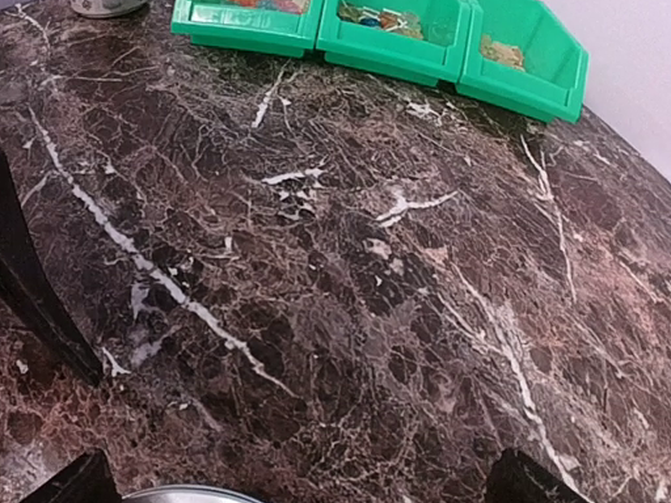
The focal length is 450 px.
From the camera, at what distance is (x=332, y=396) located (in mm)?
192

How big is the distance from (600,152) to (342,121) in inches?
10.54

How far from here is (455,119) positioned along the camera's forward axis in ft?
1.165

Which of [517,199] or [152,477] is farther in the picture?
[517,199]

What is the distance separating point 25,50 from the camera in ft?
1.042

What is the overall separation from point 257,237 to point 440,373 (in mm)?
118

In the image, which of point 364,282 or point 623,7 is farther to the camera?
point 623,7

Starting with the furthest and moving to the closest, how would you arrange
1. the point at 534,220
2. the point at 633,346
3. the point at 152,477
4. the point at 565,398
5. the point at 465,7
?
the point at 465,7 > the point at 534,220 > the point at 633,346 > the point at 565,398 > the point at 152,477

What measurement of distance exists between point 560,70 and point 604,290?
228mm

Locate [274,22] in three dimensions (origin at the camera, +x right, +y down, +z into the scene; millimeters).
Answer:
(-46, -182, 324)

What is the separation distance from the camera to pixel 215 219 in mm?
240

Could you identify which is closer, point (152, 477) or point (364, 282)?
point (152, 477)

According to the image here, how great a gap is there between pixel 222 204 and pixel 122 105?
0.126 meters

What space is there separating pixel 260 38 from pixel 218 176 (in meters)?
0.144

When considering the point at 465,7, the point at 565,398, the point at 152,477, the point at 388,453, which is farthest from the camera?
the point at 465,7

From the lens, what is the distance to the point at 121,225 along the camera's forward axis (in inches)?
8.80

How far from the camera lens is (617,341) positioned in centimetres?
24.6

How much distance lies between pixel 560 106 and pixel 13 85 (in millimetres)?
466

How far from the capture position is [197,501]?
0.303ft

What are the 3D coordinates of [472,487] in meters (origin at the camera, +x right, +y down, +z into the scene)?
(0.063, 0.105, 0.176)

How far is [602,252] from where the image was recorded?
0.966ft

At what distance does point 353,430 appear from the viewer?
184mm

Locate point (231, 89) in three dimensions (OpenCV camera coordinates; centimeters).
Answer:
(-7.8, -12.3, 32.0)
